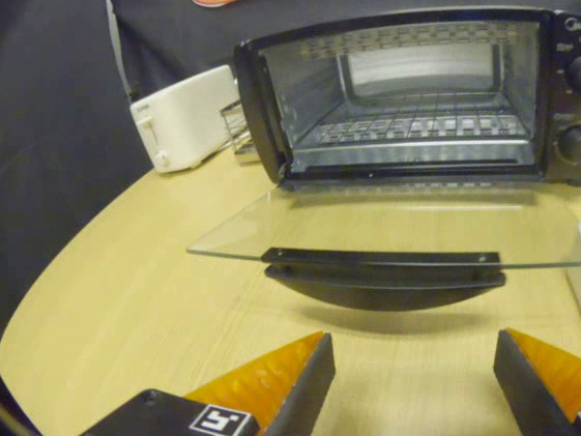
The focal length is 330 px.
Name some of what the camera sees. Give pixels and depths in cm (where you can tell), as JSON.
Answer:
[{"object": "wooden counter", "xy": [137, 287], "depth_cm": 36.7}, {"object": "toaster oven", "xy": [427, 94]}]

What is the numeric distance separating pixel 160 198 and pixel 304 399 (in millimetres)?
580

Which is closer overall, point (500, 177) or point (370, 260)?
point (370, 260)

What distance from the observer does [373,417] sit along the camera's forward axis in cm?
17.1

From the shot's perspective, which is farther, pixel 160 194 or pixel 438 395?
pixel 160 194

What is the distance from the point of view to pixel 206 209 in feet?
1.68

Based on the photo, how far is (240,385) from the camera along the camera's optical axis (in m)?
0.11

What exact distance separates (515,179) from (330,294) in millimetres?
205

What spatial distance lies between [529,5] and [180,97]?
693 millimetres

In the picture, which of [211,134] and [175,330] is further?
[211,134]

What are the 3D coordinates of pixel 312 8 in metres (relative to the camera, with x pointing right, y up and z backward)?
(-0.003, 0.489, -0.566)

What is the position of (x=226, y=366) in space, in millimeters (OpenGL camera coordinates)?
(-62, -131, -240)

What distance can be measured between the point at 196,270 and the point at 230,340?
0.13m

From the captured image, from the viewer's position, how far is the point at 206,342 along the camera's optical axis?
0.879 ft

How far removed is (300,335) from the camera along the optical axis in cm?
25.3

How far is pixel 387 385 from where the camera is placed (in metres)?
0.19

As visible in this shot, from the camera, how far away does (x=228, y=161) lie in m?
0.71

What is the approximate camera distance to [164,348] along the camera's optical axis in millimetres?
269
